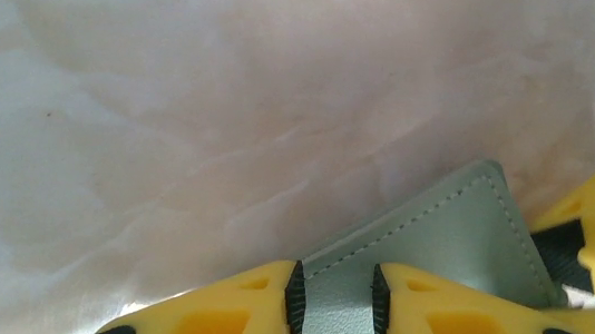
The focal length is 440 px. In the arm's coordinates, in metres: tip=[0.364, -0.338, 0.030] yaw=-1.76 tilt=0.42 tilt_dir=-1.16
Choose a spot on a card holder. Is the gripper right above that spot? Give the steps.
Card holder: at (454, 236)
Where the gripper would land: (333, 275)
Error right in the picture ~ 0.026 m
Error up in the picture ~ 0.007 m
Picture right, in the arm's axes = (cos(yaw), sin(yaw)) = (cos(-1.76), sin(-1.76)) = (-0.188, -0.982)
Picture up, in the arm's axes = (-sin(yaw), cos(yaw)) = (0.982, -0.188)
Move = error right * picture right + error up * picture up = 0.026 * (-0.188, -0.982) + 0.007 * (0.982, -0.188) = (0.002, -0.027) m
New position = tip + move = (0.364, -0.338) + (0.002, -0.027) = (0.366, -0.365) m
Distance to move = sqrt(0.002**2 + (-0.027)**2) = 0.027 m
Lined up (within 0.02 m)? 0.027 >= 0.02, so no
